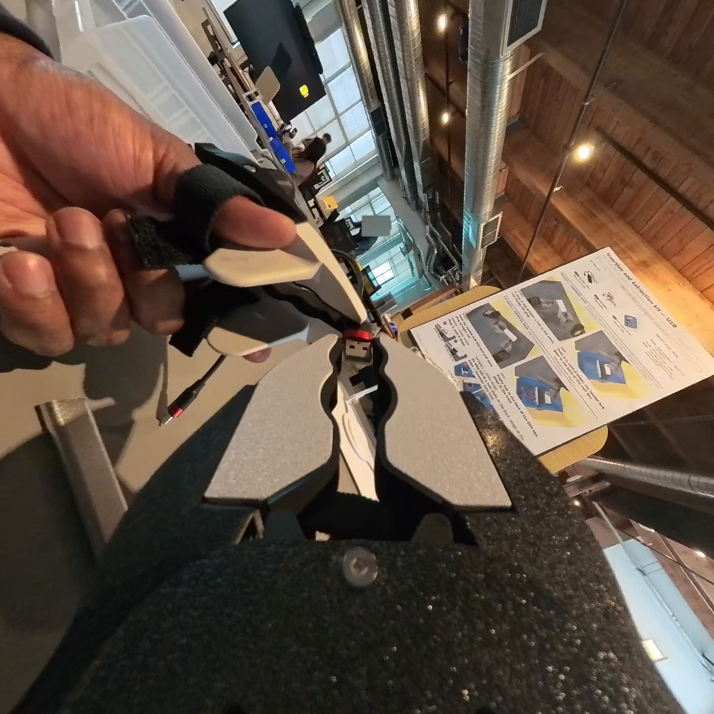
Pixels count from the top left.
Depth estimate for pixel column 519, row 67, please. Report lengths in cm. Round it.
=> 268 cm
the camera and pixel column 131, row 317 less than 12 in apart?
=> Yes
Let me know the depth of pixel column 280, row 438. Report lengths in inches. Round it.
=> 3 in
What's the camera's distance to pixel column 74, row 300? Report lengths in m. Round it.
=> 0.12 m
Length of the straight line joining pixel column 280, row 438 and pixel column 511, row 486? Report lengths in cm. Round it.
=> 6 cm
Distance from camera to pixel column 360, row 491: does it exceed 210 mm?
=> Yes
